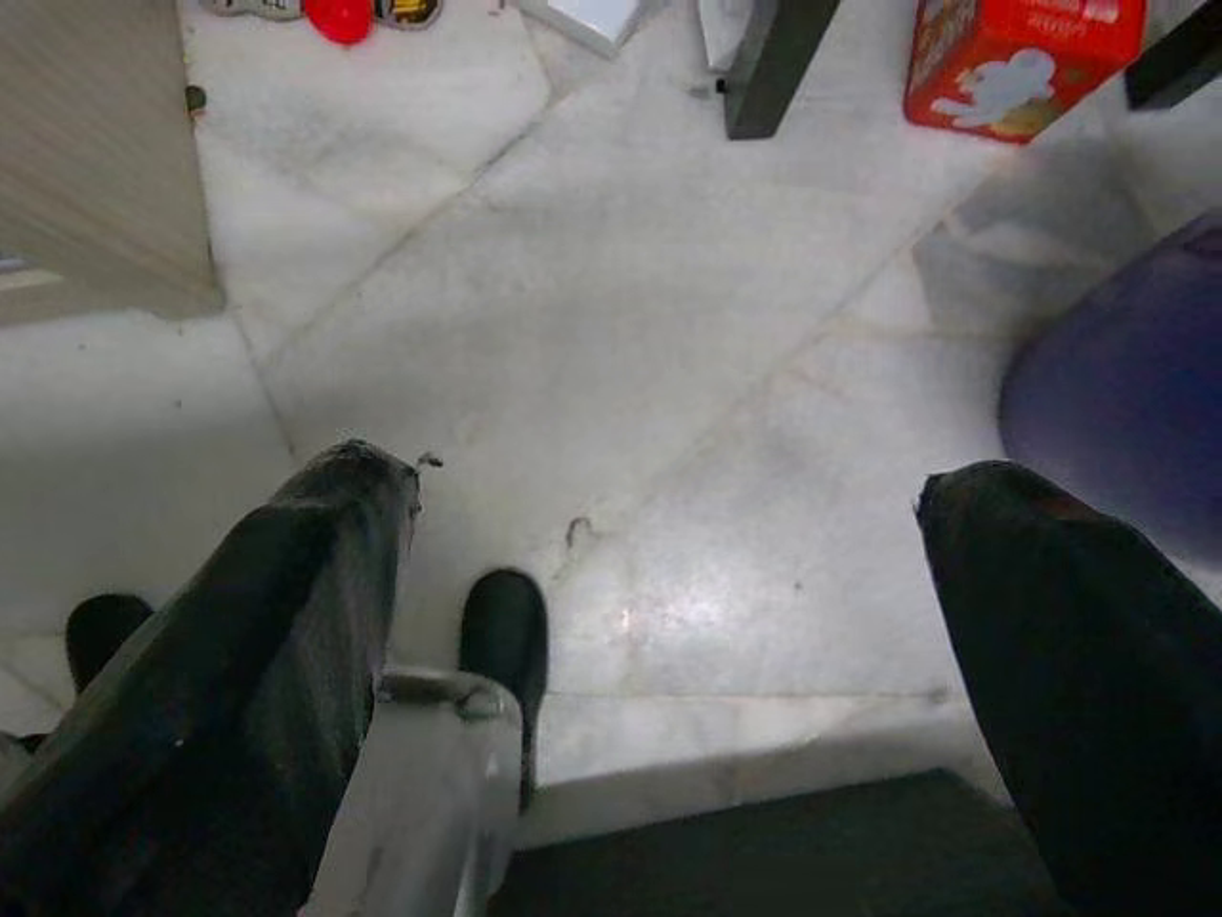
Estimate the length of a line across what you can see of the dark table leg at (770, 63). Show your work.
True size ≈ 5.5 cm
Edge pixels: (737, 47), (802, 78)
Size in the image = √((802 - 737)² + (78 - 47)²) = 72 px
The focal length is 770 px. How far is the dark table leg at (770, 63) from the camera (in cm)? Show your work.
Distance = focal length · true size / size in the image = 770 · 5.5 / 72 = 58.8 cm
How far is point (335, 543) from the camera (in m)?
0.073
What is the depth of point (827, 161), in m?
0.662
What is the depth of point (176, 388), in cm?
63.1
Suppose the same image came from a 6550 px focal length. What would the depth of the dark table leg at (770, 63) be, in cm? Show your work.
Distance = focal length · true size / size in the image = 6550 · 5.5 / 72 = 500.3 cm
